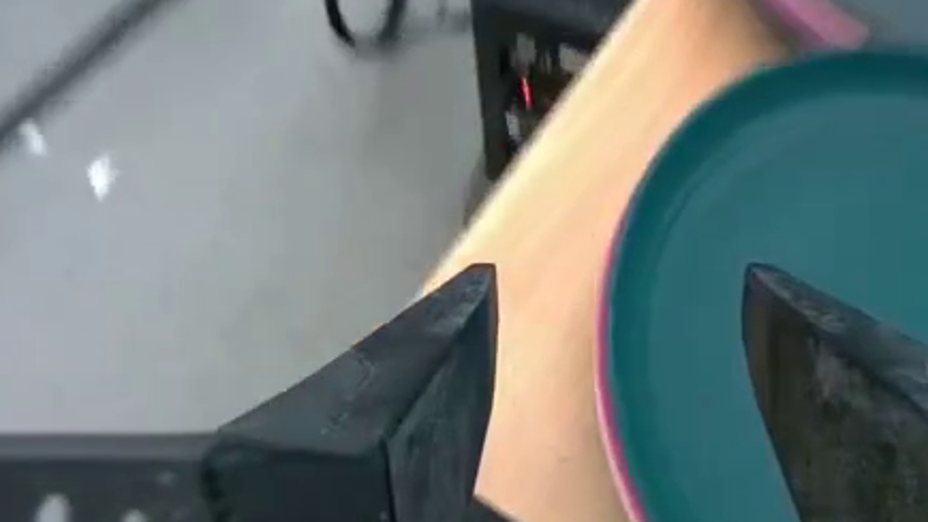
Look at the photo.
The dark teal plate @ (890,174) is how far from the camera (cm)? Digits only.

24.2

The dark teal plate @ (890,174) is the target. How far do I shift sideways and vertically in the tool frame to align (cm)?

right 10.3 and down 2.4

